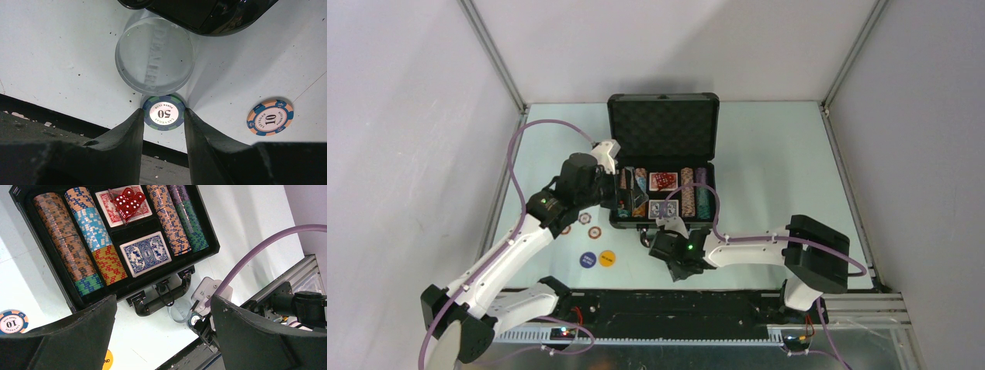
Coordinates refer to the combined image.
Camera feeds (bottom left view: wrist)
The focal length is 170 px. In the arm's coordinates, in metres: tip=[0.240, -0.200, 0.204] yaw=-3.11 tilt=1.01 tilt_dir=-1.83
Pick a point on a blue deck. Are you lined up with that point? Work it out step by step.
Blue deck: pixel (146, 254)
Where the gripper would land if it went straight down: (128, 294)
Error right in the image ≈ 0.040 m
Error up in the image ≈ 0.077 m
Image right, in the arm's axes = (cos(yaw), sin(yaw)) = (cos(-3.11), sin(-3.11)) = (-1.000, -0.032)
Image up, in the arm's axes = (-sin(yaw), cos(yaw)) = (0.032, -1.000)
Move = error right × image right + error up × image up = 0.040 × (-1.000, -0.032) + 0.077 × (0.032, -1.000) = (-0.038, -0.078) m
Target = tip + move = (0.240, -0.200) + (-0.038, -0.078) = (0.202, -0.278) m
Distance to move = √((-0.038)² + (-0.078)²) = 0.087 m
Lined up (within 0.02 m)? 0.087 ≥ 0.02, so no
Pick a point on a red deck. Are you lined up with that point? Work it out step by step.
Red deck: pixel (109, 208)
Where the gripper would land if it went straight down: (128, 294)
Error right in the image ≈ -0.031 m
Error up in the image ≈ 0.157 m
Image right, in the arm's axes = (cos(yaw), sin(yaw)) = (cos(-3.11), sin(-3.11)) = (-1.000, -0.032)
Image up, in the arm's axes = (-sin(yaw), cos(yaw)) = (0.032, -1.000)
Move = error right × image right + error up × image up = -0.031 × (-1.000, -0.032) + 0.157 × (0.032, -1.000) = (0.036, -0.156) m
Target = tip + move = (0.240, -0.200) + (0.036, -0.156) = (0.276, -0.356) m
Distance to move = √(0.036² + (-0.156)²) = 0.160 m
Lined up (within 0.02 m)? 0.160 ≥ 0.02, so no
